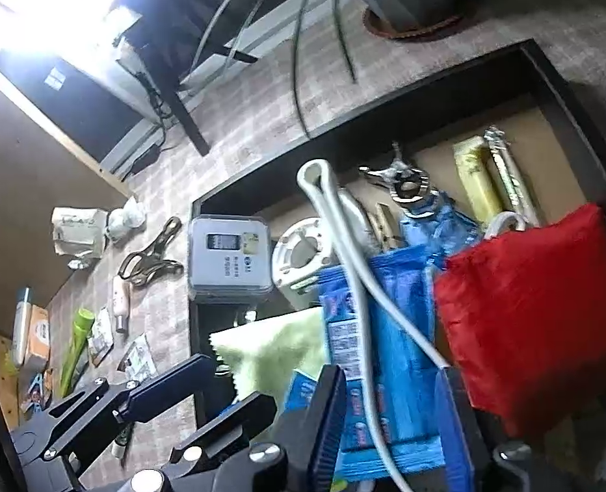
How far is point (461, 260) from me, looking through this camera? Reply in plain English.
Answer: The camera sees point (461, 260) at a depth of 18.8 cm.
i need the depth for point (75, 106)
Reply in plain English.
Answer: The camera depth at point (75, 106) is 55.5 cm.
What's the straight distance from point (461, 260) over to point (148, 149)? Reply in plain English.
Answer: Measured in 3D, the distance from point (461, 260) to point (148, 149) is 52.0 cm.
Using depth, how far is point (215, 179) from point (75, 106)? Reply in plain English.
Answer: Measured in 3D, the distance from point (215, 179) to point (75, 106) is 33.9 cm.
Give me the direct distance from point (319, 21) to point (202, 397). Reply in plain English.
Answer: Between point (319, 21) and point (202, 397), the distance is 46.2 cm.
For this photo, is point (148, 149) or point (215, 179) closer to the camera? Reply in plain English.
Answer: Comparing point (148, 149) and point (215, 179), the smaller distance from the camera belongs to point (215, 179).
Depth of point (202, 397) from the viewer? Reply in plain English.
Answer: Point (202, 397) is at a depth of 28.3 cm.
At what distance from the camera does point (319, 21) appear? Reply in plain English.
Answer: The camera's distance to point (319, 21) comes out to 47.6 cm.
